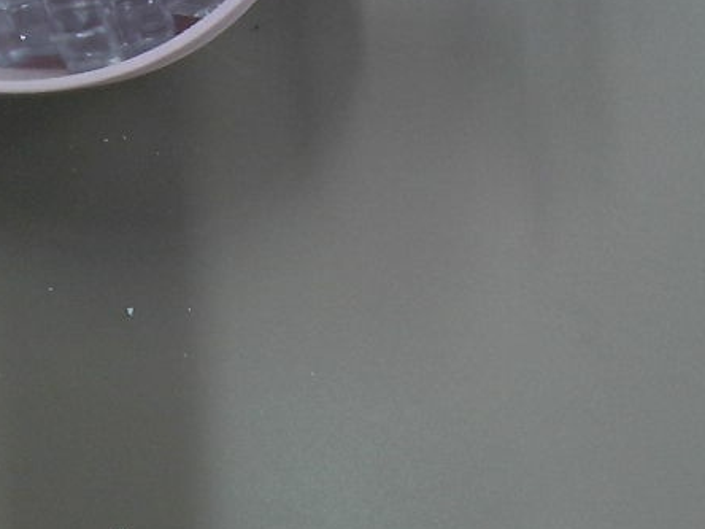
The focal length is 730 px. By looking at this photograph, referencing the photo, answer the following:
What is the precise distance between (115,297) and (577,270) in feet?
0.674

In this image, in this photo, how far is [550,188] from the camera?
0.324 metres

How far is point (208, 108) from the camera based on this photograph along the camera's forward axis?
324mm

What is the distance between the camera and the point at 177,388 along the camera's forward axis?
334 mm

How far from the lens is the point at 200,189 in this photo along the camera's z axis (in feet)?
1.072

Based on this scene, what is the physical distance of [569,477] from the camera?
0.334 meters

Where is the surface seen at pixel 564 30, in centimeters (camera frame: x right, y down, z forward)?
(9.4, -10.4, 31.8)

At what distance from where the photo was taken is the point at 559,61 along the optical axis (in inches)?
12.58

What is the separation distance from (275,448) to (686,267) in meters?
0.204

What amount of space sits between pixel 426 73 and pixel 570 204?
0.087 metres

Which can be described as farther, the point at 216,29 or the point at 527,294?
the point at 527,294

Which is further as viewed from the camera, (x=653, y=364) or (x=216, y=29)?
(x=653, y=364)

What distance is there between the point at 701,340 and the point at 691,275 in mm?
31

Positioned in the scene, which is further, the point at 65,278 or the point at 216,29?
the point at 65,278

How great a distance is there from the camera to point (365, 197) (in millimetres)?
326

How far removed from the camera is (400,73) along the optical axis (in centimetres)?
32.1

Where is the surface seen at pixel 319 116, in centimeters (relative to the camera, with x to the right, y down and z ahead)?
(-1.4, -6.5, 32.3)

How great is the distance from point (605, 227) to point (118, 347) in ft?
0.733

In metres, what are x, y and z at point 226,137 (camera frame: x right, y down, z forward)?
(-0.055, -0.055, 0.325)

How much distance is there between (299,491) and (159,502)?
62 mm

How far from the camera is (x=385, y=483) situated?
335mm
